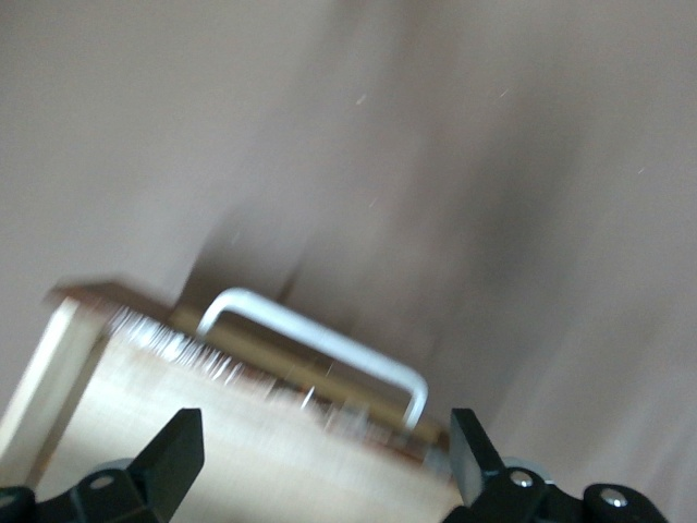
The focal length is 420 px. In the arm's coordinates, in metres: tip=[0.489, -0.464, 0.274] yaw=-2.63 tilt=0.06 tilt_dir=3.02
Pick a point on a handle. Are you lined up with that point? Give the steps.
Handle: pixel (327, 343)
Going straight down, the gripper lands at: (329, 293)
Error right in the picture ≈ -0.002 m
Error up in the picture ≈ -0.015 m
Picture right, in the arm's axes = (cos(yaw), sin(yaw)) = (cos(-2.63), sin(-2.63)) = (-0.872, -0.490)
Picture up, in the arm's axes = (-sin(yaw), cos(yaw)) = (0.490, -0.872)
Move = error right * picture right + error up * picture up = -0.002 * (-0.872, -0.490) + (-0.015) * (0.490, -0.872) = (-0.006, 0.014) m
Target = tip + move = (0.489, -0.464) + (-0.006, 0.014) = (0.483, -0.450) m
Distance to move = sqrt((-0.006)^2 + 0.014^2) = 0.015 m
Lined up (within 0.02 m)? 0.015 < 0.02, so yes
